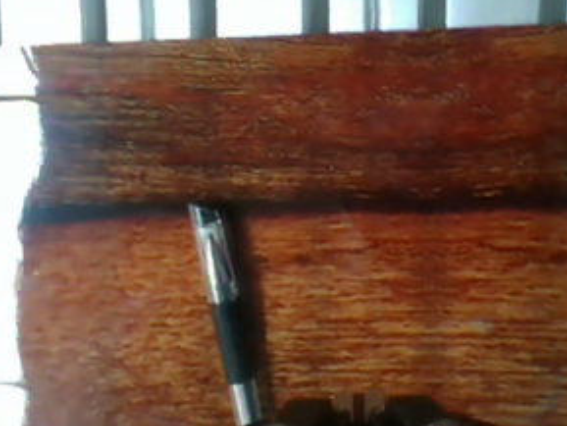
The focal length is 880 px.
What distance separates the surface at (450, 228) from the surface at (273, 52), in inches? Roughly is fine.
approx. 3 in

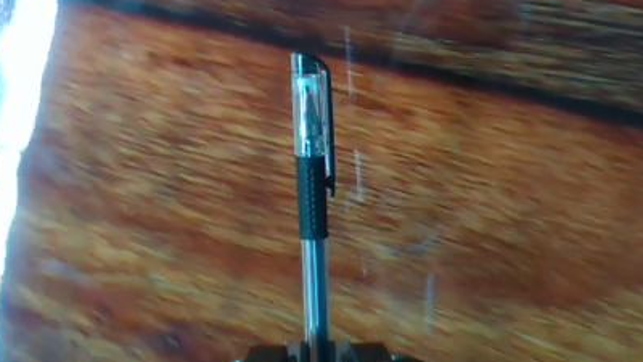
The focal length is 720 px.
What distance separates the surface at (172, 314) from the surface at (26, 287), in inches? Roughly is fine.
approx. 3 in

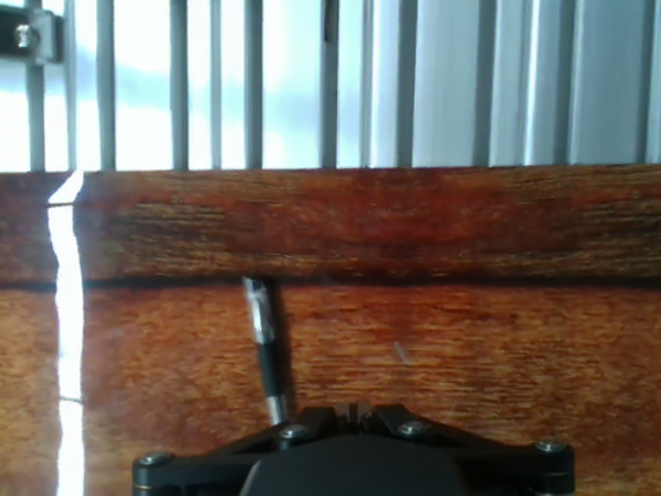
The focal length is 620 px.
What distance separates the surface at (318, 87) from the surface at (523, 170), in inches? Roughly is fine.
approx. 4 in

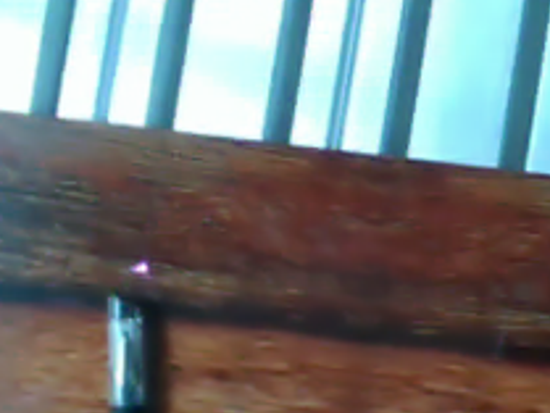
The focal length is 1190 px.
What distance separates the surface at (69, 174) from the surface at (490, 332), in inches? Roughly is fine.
approx. 6 in

